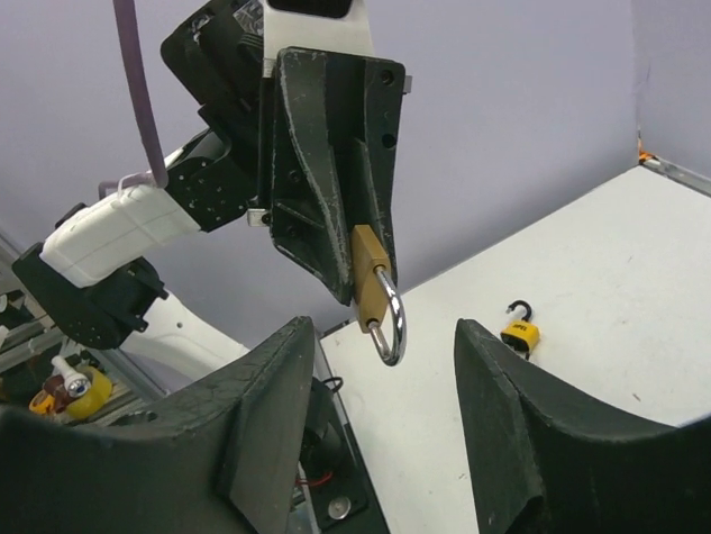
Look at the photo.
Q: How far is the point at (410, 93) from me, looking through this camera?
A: about 76.2 cm
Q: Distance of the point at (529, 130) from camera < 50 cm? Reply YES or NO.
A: NO
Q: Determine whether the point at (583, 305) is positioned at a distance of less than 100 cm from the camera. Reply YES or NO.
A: YES
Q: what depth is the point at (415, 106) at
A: about 77.4 cm
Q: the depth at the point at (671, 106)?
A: about 81.0 cm
